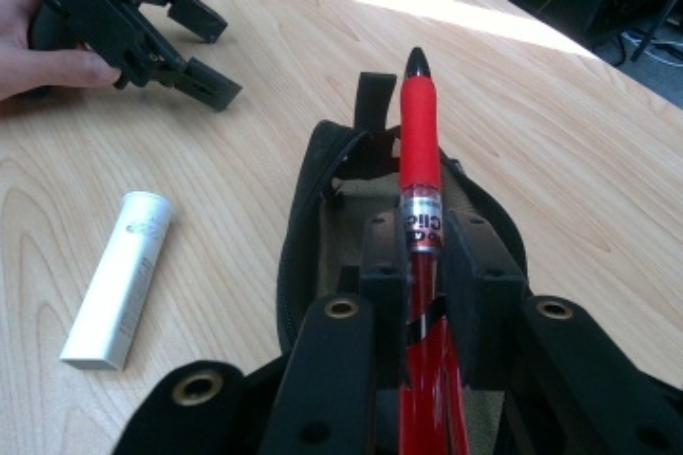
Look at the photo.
In camera coordinates, the red pen seen at <431, 412> has a depth of 9.4 centimetres.
The maximum extent of the white tube seen at <105, 325> is roughly 8.9 centimetres.
The Euclidean distance from the red pen seen at <431, 412> to the white tube seen at <105, 325> measures 16.0 centimetres.
